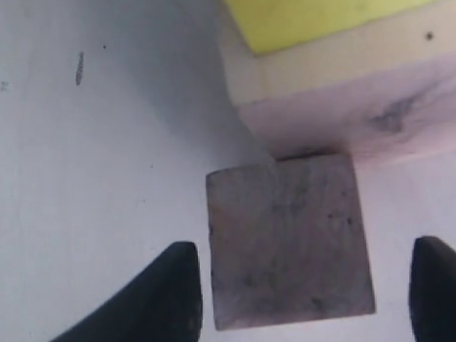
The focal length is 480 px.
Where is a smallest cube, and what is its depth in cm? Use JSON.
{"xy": [288, 251], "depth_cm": 11.6}
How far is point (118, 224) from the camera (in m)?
0.17
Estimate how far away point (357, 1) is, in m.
0.08
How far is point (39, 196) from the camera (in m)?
0.18
